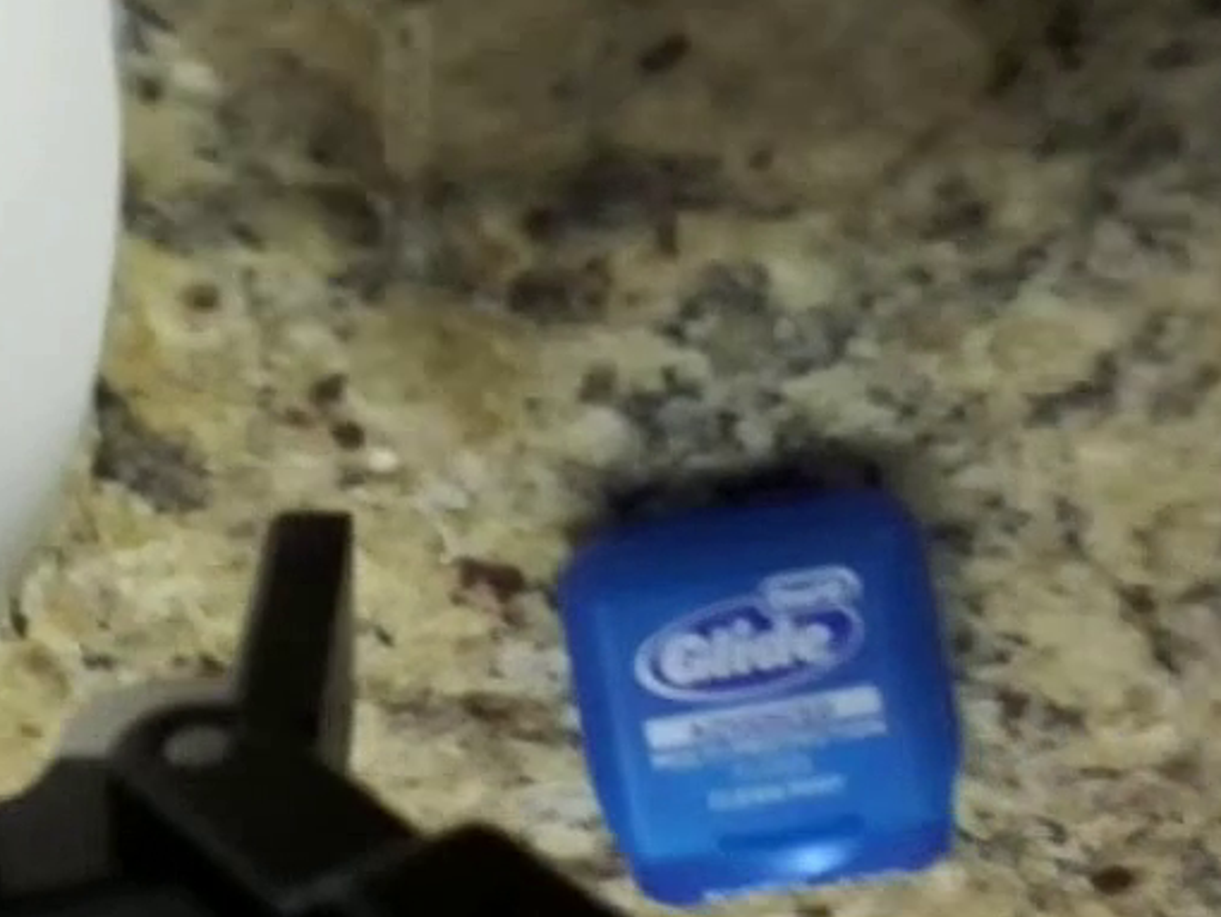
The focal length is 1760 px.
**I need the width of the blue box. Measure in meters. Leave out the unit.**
0.040

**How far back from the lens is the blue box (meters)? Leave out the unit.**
0.187

